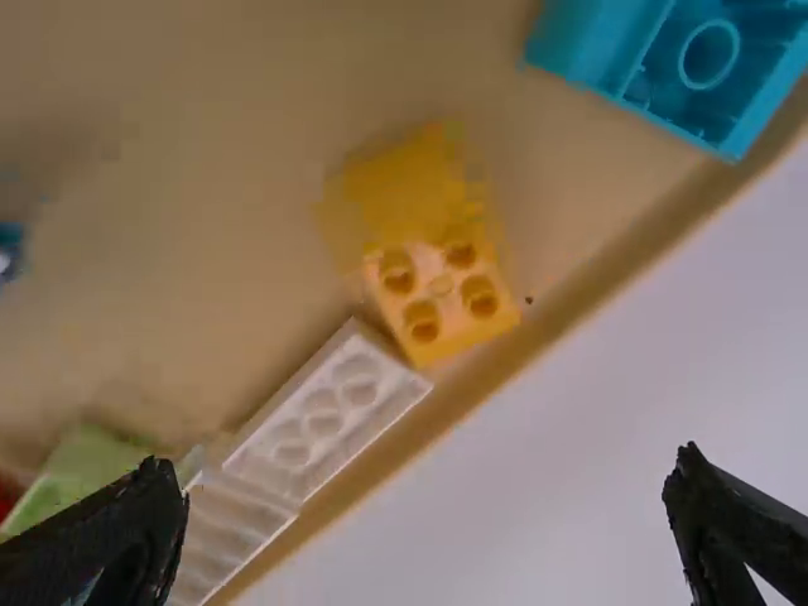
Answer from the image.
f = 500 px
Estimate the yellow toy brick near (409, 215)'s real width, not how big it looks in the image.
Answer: about 33 millimeters
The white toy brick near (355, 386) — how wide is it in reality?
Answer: about 32 millimeters
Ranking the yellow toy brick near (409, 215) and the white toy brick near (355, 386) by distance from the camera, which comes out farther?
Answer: the white toy brick
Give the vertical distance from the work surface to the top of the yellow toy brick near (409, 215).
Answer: about 20 millimeters
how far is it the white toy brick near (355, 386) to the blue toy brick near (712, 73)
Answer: about 113 millimeters
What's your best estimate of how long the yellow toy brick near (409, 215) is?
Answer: about 54 millimeters
